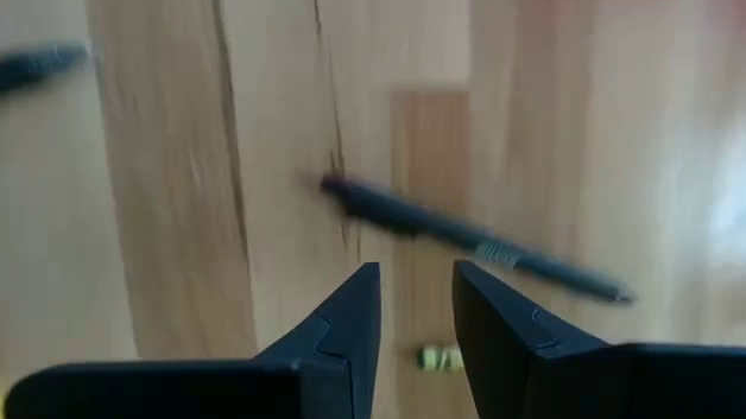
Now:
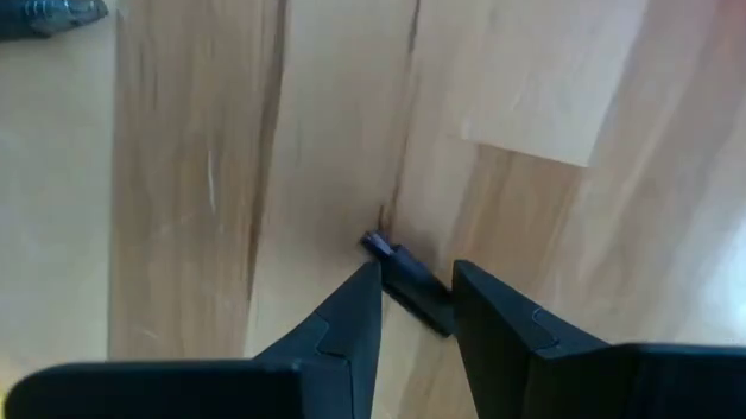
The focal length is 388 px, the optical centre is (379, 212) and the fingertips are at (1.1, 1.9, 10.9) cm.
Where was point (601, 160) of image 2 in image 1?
[476, 77]
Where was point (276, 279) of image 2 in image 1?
[265, 235]
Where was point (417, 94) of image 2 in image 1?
[334, 63]
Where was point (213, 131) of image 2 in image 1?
[188, 131]
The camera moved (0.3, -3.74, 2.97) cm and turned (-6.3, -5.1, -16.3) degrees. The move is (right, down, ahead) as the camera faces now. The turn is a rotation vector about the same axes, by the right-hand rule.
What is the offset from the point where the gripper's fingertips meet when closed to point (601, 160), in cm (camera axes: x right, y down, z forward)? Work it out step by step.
In image 1: (476, 77)
Lens distortion: small
With the camera's turn undone = (476, 77) rotated by (6.3, 5.1, 16.3) degrees = (562, 63)
Shift in y = 63 − 160 = -97 px
Pixels from centre = 63 − 212 = -149 px
Depth = (focal length × move down − pixels from centre × move ahead) ÷ shift = (388 × (-3.74) − (-149) × 2.97) ÷ (-97) = (-1451.12 − (-442.53)) ÷ (-97) = -1008.59 ÷ (-97) = 10.4 cm
Right of the camera = (x − centre x) × depth ÷ focal length = (601 − 379) × 10.4 ÷ 388 = 6.0 cm
Down from the camera = (y − centre y) × depth ÷ focal length = (160 − 212) × 10.4 ÷ 388 = -1.4 cm
From the fingertips = (right, down, depth) − fingertips = (6.0, -1.4, 10.4) − (1.1, 1.9, 10.9) = (4.9, -3.3, -0.5) cm
If I closed now, would that point be between the fingertips? no
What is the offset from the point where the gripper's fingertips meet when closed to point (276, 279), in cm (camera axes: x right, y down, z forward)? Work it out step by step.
In image 1: (265, 235)
Lens distortion: small
With the camera's turn undone = (265, 235) rotated by (6.3, 5.1, 16.3) degrees = (305, 165)
Shift in y = 165 − 279 = -114 px
Pixels from centre = 165 − 212 = -47 px
Depth = (focal length × move down − pixels from centre × move ahead) ÷ shift = (388 × (-3.74) − (-47) × 2.97) ÷ (-114) = (-1451.12 − (-139.59)) ÷ (-114) = -1311.53 ÷ (-114) = 11.5 cm
Right of the camera = (x − centre x) × depth ÷ focal length = (276 − 379) × 11.5 ÷ 388 = -3.1 cm
Down from the camera = (y − centre y) × depth ÷ focal length = (279 − 212) × 11.5 ÷ 388 = 2.0 cm
From the fingertips = (right, down, depth) − fingertips = (-3.1, 2.0, 11.5) − (1.1, 1.9, 10.9) = (-4.2, 0.1, 0.6) cm
If I closed now, would that point be between the fingertips? maybe
